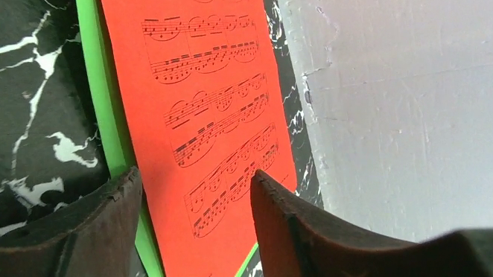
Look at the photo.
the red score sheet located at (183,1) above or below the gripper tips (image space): above
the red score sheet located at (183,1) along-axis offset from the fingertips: 10 centimetres
